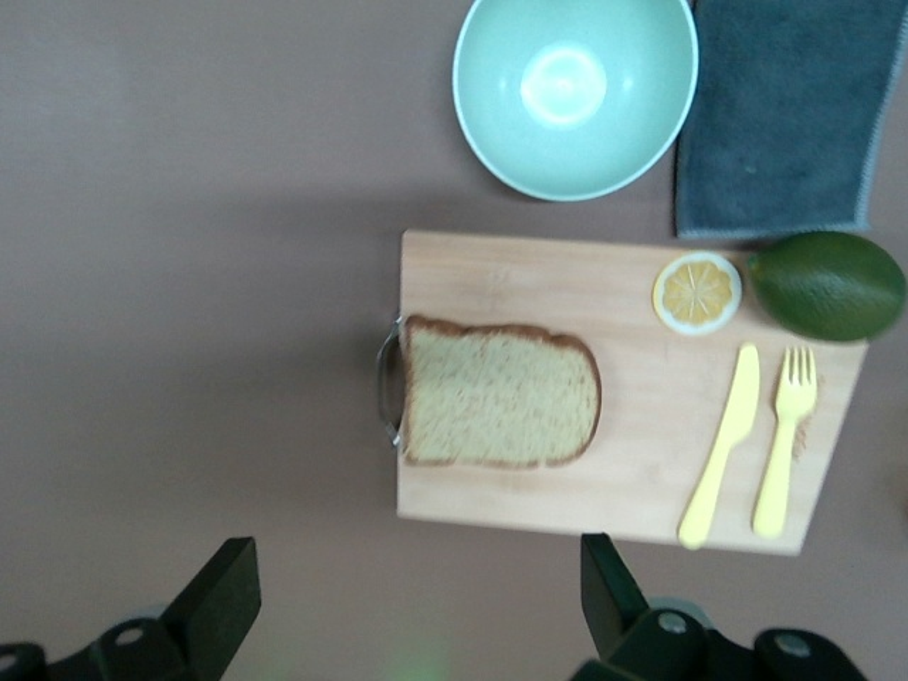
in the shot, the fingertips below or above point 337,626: Above.
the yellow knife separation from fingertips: 33 centimetres.
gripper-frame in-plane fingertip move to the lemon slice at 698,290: Right 18 centimetres / up 7 centimetres.
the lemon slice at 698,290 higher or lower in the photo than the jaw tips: Higher.
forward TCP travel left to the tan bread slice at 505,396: 25 centimetres.
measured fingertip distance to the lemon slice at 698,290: 29 centimetres.
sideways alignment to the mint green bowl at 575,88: Right 9 centimetres.
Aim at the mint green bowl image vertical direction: Up.
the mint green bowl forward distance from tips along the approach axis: 20 centimetres.
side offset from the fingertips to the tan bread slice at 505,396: Right 5 centimetres.
